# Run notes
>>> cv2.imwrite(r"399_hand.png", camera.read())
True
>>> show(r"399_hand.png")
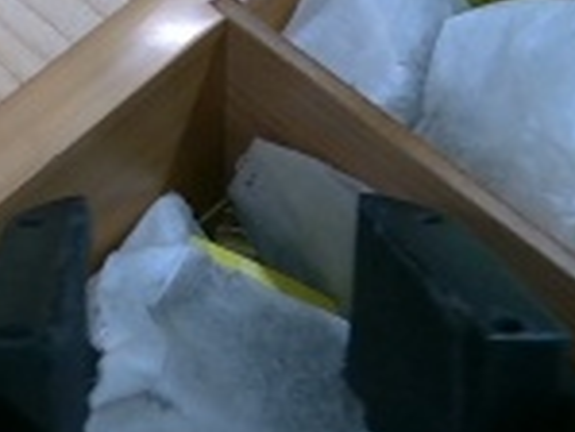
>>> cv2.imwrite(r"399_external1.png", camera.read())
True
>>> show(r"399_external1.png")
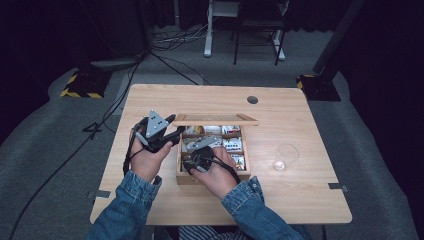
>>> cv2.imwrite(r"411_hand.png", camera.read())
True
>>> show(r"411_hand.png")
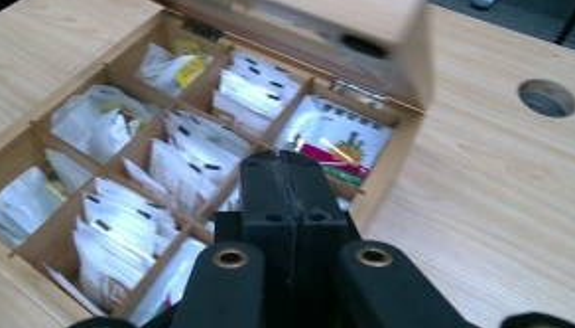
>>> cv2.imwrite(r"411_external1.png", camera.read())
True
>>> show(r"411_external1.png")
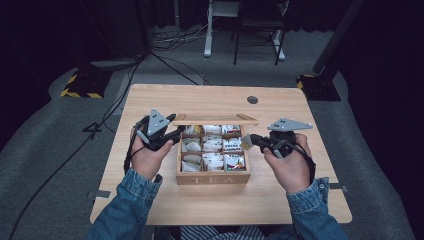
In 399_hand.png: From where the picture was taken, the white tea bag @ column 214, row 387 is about 4 inches away.
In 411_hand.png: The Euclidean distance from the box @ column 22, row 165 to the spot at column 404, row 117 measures 10 inches.
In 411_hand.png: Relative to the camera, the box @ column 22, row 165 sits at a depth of 11 inches.
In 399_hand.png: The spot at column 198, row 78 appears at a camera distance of 5 inches.
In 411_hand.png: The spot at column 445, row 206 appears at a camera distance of 13 inches.
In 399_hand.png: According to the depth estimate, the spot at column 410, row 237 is 3 inches from the camera.
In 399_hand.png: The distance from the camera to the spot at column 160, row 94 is 4 inches.
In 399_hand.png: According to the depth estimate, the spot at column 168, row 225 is 5 inches from the camera.
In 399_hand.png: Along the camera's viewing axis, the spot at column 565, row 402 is 3 inches out.
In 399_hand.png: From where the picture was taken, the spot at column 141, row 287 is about 5 inches away.
